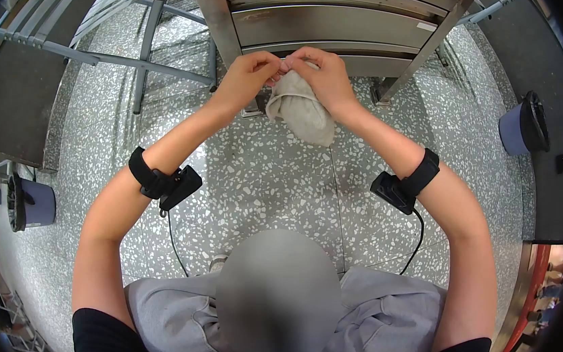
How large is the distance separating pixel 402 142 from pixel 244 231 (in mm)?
450

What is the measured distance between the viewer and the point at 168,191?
0.232 meters

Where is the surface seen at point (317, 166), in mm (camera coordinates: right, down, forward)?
(97, -24, 557)

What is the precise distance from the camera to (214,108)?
209 millimetres

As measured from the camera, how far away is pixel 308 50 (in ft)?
0.777

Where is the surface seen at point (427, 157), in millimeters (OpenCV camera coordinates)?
(160, -18, 187)

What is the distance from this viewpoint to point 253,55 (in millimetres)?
229

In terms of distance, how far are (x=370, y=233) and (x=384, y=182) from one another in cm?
33.9

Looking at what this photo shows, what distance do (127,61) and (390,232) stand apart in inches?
35.00

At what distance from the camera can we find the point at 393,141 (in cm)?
21.1

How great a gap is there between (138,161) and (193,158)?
38.7 cm

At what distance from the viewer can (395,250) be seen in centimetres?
52.5

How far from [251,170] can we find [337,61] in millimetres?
387

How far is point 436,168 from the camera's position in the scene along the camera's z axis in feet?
0.588

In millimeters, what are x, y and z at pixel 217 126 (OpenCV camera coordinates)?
(-72, -55, 223)

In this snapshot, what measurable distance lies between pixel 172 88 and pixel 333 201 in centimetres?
62.8

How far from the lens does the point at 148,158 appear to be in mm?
196

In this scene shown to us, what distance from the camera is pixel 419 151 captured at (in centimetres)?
19.9
